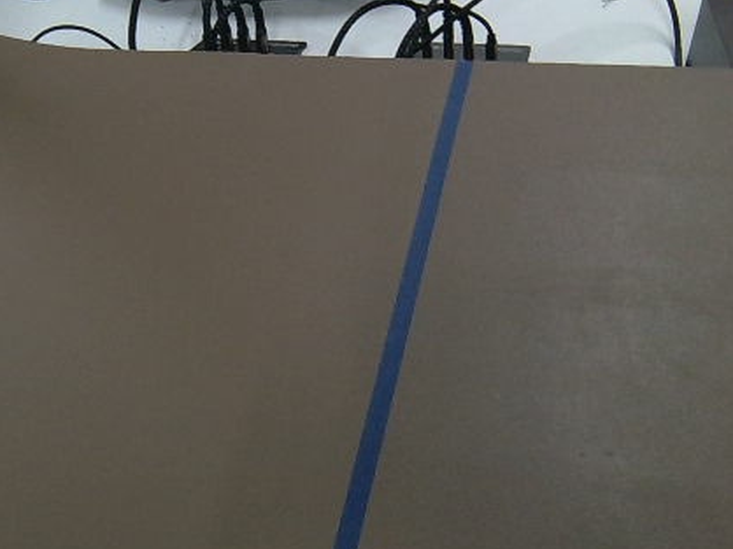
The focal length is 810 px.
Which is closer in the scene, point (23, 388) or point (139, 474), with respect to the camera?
point (139, 474)

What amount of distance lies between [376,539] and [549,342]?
12.0 cm

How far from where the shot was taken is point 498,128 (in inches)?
17.97

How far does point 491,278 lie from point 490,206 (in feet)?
0.145

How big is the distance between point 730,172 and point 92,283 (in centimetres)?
33.7

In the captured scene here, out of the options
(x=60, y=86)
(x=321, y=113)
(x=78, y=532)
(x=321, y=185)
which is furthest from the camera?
(x=60, y=86)

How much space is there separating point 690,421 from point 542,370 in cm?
6.3

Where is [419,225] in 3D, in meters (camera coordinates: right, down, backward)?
(0.028, -0.026, -0.427)

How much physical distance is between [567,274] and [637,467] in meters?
0.098

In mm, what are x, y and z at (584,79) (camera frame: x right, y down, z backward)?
(122, -109, -467)

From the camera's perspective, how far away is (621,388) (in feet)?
1.197

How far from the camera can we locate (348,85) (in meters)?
0.491

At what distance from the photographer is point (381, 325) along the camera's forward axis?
0.398 m

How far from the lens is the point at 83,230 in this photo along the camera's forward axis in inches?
18.04

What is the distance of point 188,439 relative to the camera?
1.238ft

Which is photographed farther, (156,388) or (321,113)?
(321,113)

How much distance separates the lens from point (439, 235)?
0.422 meters

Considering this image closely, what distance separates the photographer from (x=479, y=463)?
1.160 feet

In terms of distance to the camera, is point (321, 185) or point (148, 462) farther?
point (321, 185)

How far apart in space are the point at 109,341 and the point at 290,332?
9.7 centimetres

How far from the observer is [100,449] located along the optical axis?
0.380 m

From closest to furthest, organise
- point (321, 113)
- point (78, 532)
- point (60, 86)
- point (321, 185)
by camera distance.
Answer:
point (78, 532) → point (321, 185) → point (321, 113) → point (60, 86)

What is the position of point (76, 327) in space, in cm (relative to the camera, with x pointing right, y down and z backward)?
(-15.4, 2.8, -42.2)
